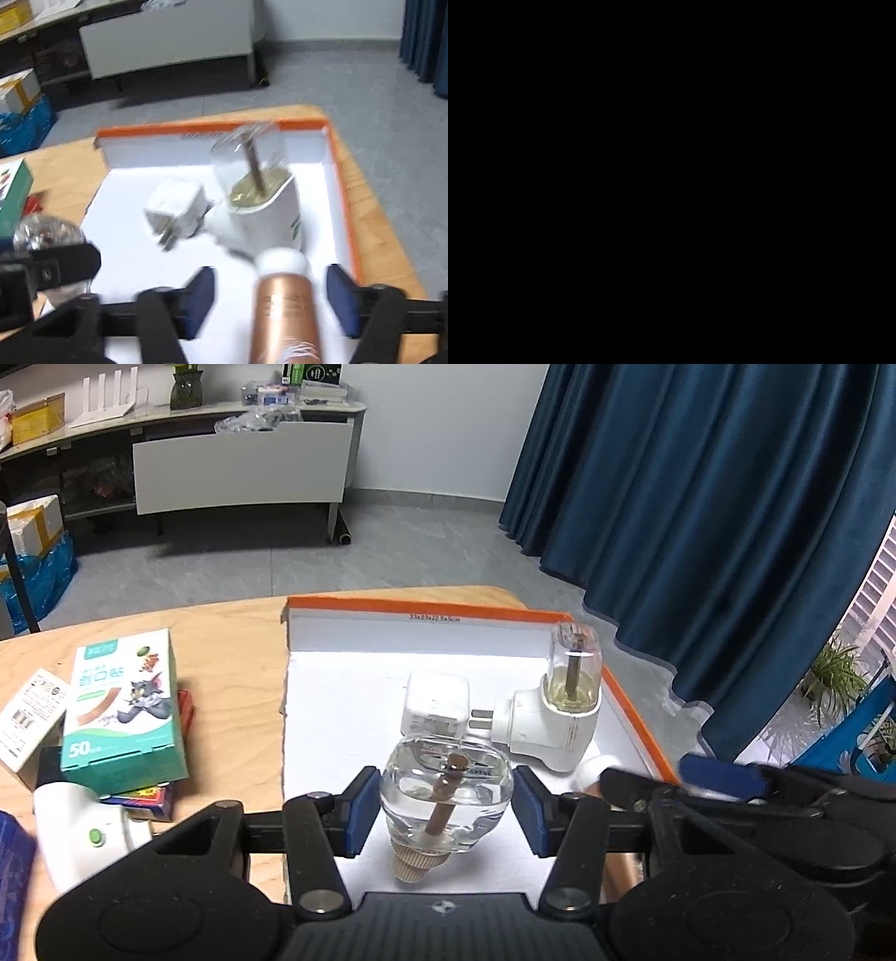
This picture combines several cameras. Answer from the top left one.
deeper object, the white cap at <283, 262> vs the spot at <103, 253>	the spot at <103, 253>
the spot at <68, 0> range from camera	135.8 centimeters
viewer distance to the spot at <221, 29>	111.0 centimeters
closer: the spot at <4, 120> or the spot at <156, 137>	the spot at <156, 137>
